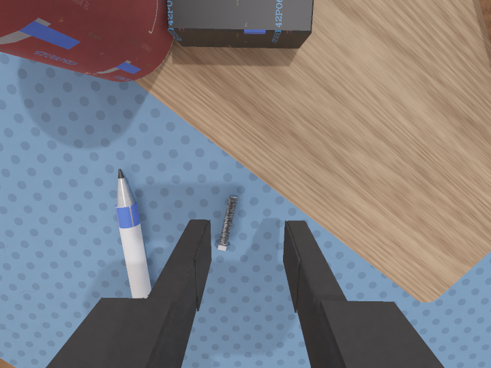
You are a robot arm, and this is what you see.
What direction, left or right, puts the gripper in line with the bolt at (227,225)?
The bolt at (227,225) lies to the gripper's left.
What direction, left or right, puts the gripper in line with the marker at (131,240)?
The marker at (131,240) lies to the gripper's left.
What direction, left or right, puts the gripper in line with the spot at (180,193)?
The spot at (180,193) lies to the gripper's left.
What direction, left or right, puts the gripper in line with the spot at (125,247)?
The spot at (125,247) lies to the gripper's left.
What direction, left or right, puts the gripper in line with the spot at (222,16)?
The spot at (222,16) lies to the gripper's left.
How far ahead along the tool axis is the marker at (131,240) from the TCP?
Ignoring sideways offset, the marker at (131,240) is ahead of the fingertips along the gripper's axis by 30 millimetres.
